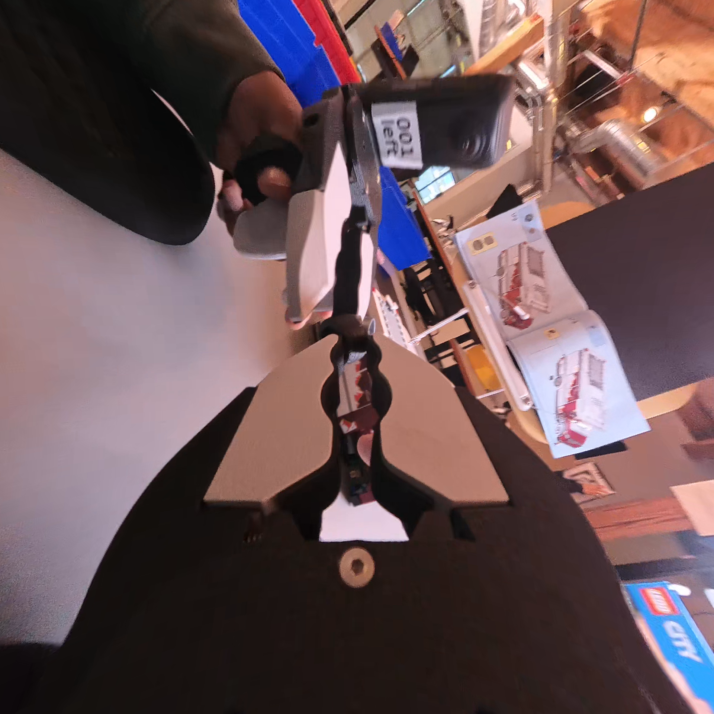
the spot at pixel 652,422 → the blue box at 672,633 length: 4939 millimetres.
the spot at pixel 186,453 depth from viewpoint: 74 millimetres.
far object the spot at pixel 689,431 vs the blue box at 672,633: The spot at pixel 689,431.
